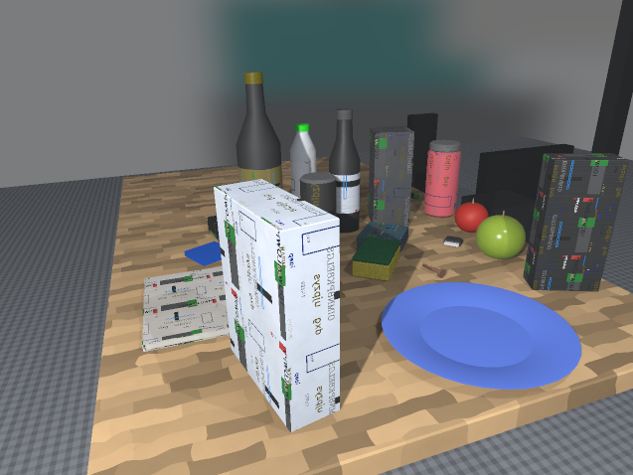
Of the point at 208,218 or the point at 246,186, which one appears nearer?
the point at 246,186

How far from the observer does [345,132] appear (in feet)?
2.753

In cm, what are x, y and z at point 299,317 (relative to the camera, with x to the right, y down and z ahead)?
(-1.4, 6.8, 39.2)

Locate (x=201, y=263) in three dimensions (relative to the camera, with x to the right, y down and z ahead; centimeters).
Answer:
(-19.5, 4.4, 77.6)

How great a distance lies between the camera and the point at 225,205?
0.456m

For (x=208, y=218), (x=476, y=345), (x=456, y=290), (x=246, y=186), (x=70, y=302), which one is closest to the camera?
(x=246, y=186)

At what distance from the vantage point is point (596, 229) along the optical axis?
62.9 centimetres

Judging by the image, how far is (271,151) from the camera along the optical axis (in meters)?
0.762

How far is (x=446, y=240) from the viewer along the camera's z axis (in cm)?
82.9

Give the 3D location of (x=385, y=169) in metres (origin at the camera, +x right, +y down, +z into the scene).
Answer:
(0.132, -0.131, 0.882)

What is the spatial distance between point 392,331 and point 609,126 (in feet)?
7.903

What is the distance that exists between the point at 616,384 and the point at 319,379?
0.335 meters

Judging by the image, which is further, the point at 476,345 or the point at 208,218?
the point at 208,218

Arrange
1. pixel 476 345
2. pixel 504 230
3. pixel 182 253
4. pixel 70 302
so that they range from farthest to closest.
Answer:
pixel 70 302 → pixel 182 253 → pixel 504 230 → pixel 476 345

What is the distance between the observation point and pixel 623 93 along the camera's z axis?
2318 millimetres

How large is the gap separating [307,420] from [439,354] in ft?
0.593

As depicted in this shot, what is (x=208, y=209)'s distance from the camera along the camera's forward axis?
1.053 meters

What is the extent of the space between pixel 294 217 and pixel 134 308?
0.375 m

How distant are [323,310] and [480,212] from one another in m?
0.552

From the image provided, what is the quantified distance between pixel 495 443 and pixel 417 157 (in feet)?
5.549

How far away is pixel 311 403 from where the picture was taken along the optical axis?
17.04 inches

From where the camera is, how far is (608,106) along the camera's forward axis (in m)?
2.365

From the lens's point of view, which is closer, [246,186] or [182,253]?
[246,186]
